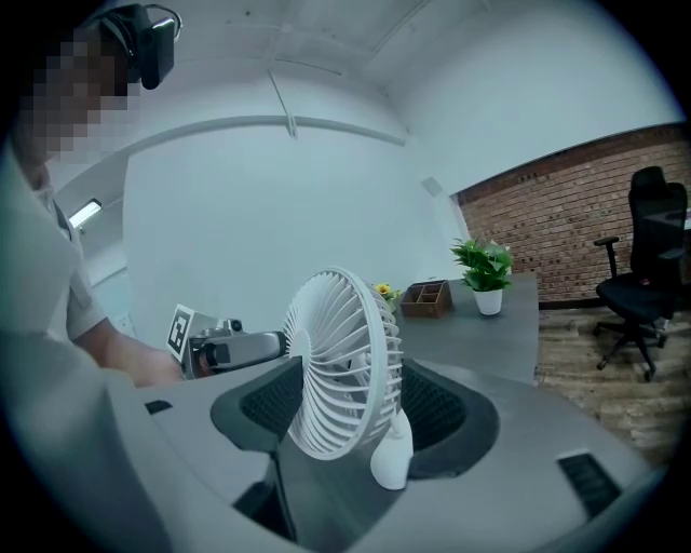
### What depth would a depth sensor at the camera report for point (327, 186)? (Unit: m)
0.940 m

### How much distance separates the camera from point (245, 313)? (Unit: m)
0.666 m

### In this picture, how far from the camera is point (487, 220)? (Unit: m)
1.351 m

### How far off is point (375, 157) from whoever took this picture? (Unit: m)
1.203 m

### Tell me the distance from the viewpoint to point (258, 239). (Unit: m)
0.723 m

### Find the distance between point (245, 313) and point (347, 242). (Unit: m)
0.670 m

